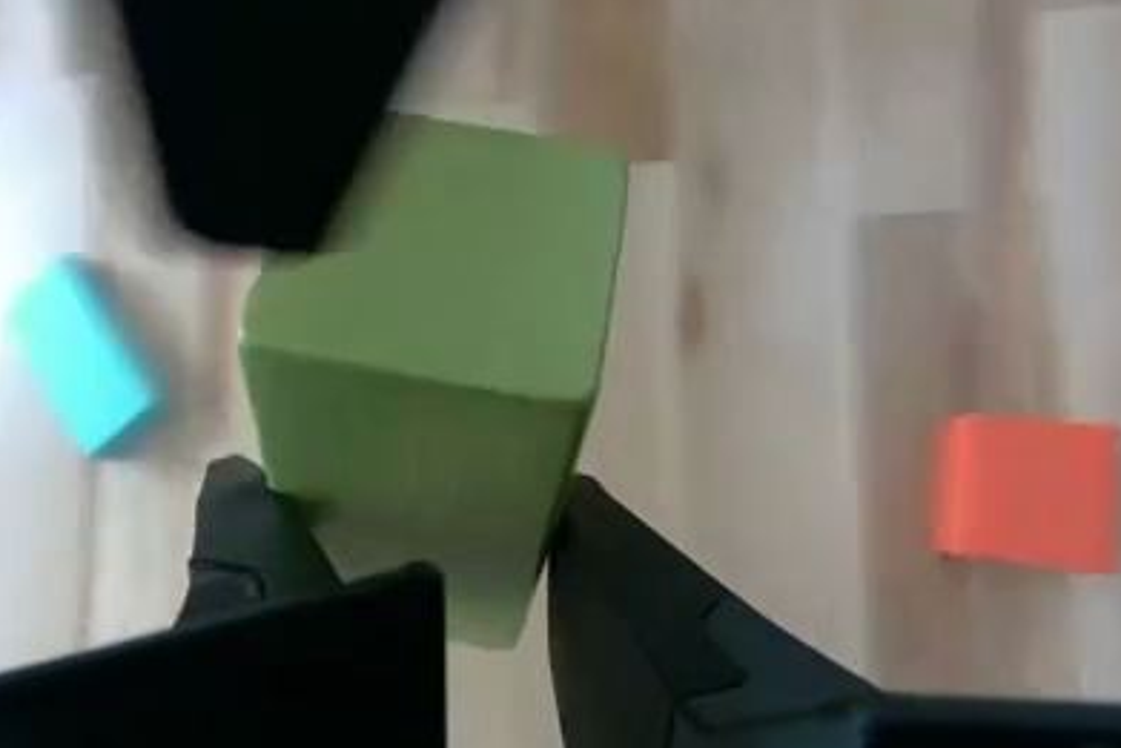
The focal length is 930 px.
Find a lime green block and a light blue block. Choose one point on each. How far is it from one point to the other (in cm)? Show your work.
Lime green block: at (422, 339), depth ~ 7.6 cm
Light blue block: at (84, 353), depth ~ 28.2 cm
Gap in the image plane ~ 10.9 cm
Depth gap = 28.2 - 7.6 = 20.6 cm
Distance = sqrt(gap in the image plane**2 + depth gap**2) = sqrt(10.9**2 + 20.6**2) = 23.3 cm
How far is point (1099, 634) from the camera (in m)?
0.203
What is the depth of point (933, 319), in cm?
22.2
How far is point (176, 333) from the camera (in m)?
0.288
